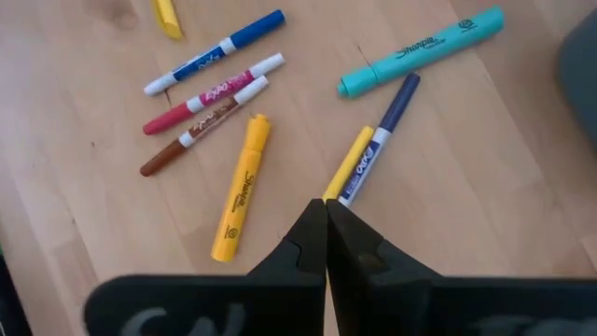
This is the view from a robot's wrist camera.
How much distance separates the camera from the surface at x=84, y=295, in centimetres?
28.1 centimetres.
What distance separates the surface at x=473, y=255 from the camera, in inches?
8.8 inches.
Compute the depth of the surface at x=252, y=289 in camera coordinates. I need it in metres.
0.034 metres.
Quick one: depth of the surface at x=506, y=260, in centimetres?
21.9 centimetres.
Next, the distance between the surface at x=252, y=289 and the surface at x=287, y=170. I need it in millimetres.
214 millimetres.
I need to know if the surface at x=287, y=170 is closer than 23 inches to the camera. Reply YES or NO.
YES.
